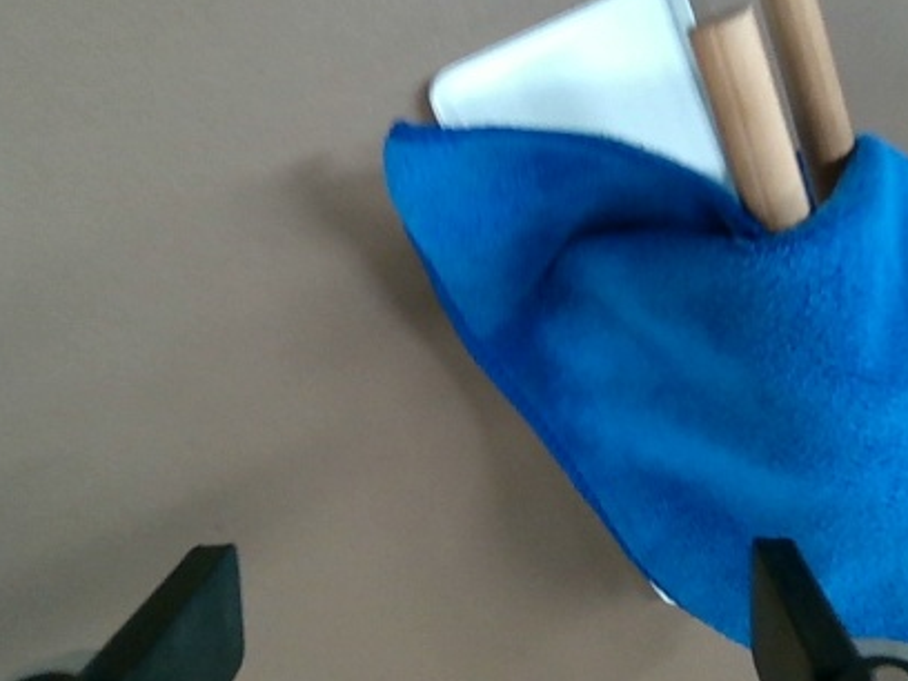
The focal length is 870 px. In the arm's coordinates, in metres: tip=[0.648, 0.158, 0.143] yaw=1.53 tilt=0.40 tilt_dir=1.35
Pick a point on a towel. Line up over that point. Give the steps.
Towel: at (733, 383)
Going straight down, the gripper lands at: (362, 354)
Gap right in the picture ≈ 0.071 m
Gap up in the picture ≈ 0.016 m, after correcting for the viewing angle (in raw pixels, the point is below the landing spot)
Picture right, in the arm's axes = (cos(yaw), sin(yaw)) = (cos(1.53), sin(1.53)) = (0.041, 0.999)
Picture up, in the arm's axes = (-sin(yaw), cos(yaw)) = (-0.999, 0.041)
Move = gap right × picture right + gap up × picture up = 0.071 × (0.041, 0.999) + 0.016 × (-0.999, 0.041) = (-0.013, 0.072) m
Goal = tip + move = (0.648, 0.158) + (-0.013, 0.072) = (0.635, 0.230) m
Length of the move = √((-0.013)² + 0.072²) = 0.073 m
Lined up before moving (within 0.02 m)? 0.073 ≥ 0.02, so no
